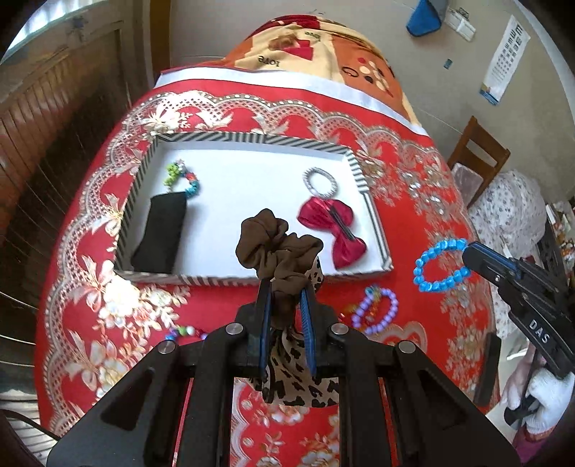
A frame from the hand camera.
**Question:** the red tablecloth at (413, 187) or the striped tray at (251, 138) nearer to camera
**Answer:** striped tray

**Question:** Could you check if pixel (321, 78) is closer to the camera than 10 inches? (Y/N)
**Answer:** N

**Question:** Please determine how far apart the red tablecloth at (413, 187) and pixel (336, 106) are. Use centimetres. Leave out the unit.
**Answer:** 24.2

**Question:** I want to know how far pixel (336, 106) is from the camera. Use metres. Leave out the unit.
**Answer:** 0.420

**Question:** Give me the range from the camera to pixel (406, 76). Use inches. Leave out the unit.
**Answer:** 23.4

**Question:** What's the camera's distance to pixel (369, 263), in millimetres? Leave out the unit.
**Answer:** 294

